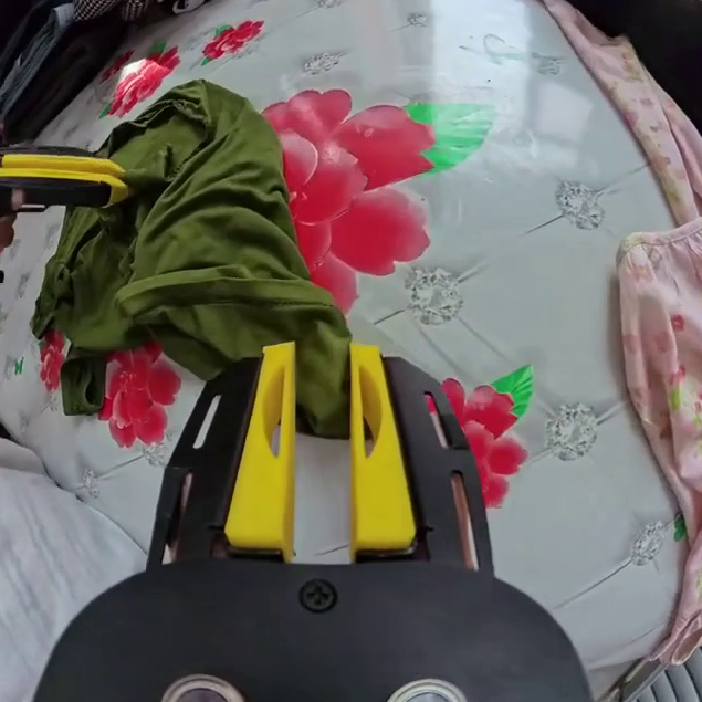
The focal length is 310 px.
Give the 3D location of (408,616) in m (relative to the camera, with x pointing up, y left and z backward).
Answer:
(-0.044, -0.011, -0.041)

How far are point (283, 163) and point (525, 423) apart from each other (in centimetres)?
23.0

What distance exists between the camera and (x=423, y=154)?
177mm

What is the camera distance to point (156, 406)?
0.214m

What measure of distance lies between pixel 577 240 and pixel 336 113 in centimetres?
18.4

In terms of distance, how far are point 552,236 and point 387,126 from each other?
0.420ft

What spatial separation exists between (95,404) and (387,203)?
0.299m

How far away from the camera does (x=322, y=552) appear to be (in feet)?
0.570

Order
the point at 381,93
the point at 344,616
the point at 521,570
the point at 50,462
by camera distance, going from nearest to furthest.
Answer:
the point at 344,616, the point at 521,570, the point at 381,93, the point at 50,462

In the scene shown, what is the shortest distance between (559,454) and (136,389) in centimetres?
30.9

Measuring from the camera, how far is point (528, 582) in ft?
0.479

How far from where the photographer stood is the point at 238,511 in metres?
0.061

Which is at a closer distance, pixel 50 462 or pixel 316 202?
pixel 316 202

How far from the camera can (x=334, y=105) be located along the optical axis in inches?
7.64

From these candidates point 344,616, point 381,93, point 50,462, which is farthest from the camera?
point 50,462

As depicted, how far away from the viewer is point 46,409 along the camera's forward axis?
0.829 ft

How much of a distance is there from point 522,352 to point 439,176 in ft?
0.376

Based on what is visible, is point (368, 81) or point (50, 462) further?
point (50, 462)

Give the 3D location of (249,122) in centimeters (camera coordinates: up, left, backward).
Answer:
(17.2, 7.0, -18.8)

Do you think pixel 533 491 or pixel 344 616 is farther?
pixel 533 491

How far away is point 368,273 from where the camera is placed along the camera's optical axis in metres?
0.180

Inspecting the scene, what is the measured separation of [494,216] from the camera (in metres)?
0.166

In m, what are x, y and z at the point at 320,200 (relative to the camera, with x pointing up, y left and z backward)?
(0.098, 0.018, -0.190)
